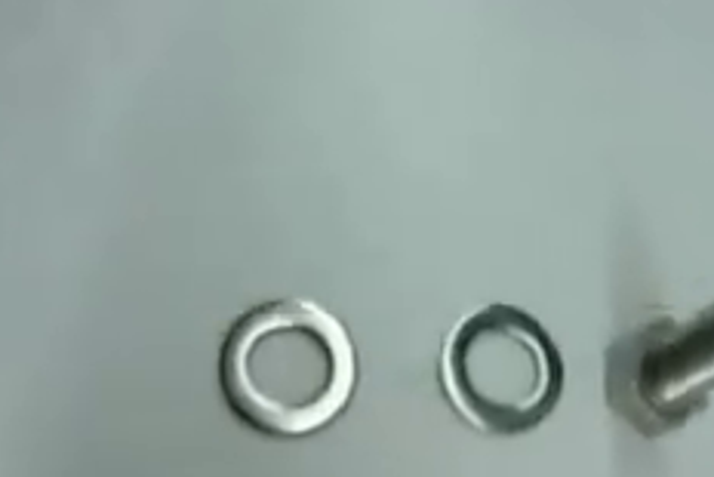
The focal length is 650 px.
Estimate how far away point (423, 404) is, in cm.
16.6
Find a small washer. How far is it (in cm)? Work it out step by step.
Pixel: (303, 315)
Endpoints: (289, 300), (289, 435)
Apparent size = 435 - 300 = 135 px
Physical size ≈ 3.6 cm
Distance = focal length × physical size / apparent size = 650 × 3.6 / 135 = 17.3 cm
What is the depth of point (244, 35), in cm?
20.6
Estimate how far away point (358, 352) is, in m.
0.17
